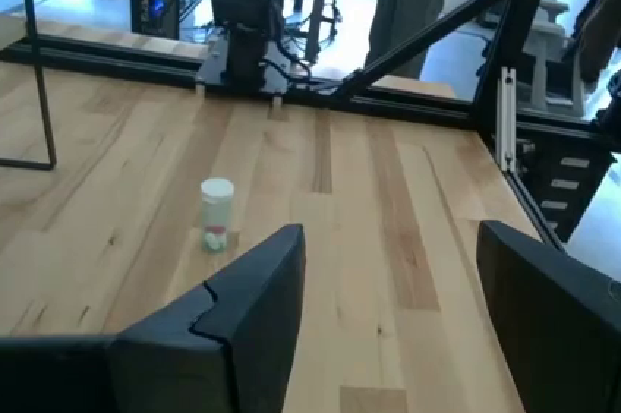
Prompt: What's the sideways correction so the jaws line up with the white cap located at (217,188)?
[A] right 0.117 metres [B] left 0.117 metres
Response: B

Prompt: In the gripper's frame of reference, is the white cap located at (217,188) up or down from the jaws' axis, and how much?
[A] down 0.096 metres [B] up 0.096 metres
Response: A

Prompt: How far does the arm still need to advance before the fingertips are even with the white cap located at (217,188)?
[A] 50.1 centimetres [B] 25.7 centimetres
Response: B

